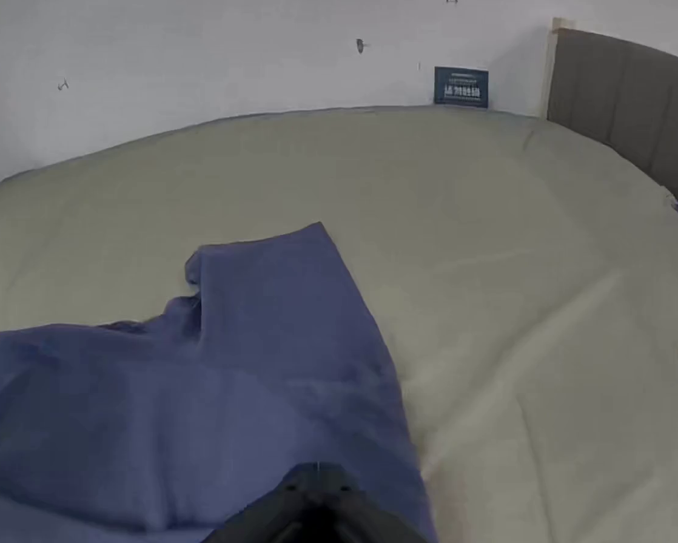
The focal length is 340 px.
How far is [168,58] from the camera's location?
834mm

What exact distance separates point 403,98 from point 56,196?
0.98 metres

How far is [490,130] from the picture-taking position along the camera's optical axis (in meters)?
0.71

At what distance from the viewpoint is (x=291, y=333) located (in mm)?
239

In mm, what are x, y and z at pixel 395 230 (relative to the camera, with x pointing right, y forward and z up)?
(65, 391, 47)

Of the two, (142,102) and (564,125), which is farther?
(142,102)

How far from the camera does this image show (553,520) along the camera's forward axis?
15.3 centimetres

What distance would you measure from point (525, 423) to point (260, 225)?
1.145 ft

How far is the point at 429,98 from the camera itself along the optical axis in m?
0.97

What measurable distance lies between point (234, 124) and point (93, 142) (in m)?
0.56

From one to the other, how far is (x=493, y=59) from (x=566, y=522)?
114.3cm

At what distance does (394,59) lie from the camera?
0.90 m

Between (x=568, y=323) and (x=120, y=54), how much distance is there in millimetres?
1252

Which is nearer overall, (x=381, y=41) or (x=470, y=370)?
(x=470, y=370)

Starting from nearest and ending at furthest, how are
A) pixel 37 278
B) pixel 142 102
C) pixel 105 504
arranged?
pixel 105 504, pixel 37 278, pixel 142 102

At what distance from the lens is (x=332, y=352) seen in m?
0.23

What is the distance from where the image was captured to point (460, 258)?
34.7cm

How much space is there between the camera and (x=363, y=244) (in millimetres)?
373

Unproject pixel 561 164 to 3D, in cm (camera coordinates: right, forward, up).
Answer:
(41.8, 55.1, 21.3)

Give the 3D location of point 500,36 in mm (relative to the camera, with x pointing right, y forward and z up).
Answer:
(490, 831, 725)

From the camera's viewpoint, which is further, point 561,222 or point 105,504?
point 561,222

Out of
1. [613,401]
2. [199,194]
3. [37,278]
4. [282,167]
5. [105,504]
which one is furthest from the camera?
[282,167]

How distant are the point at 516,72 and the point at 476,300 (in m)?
0.99
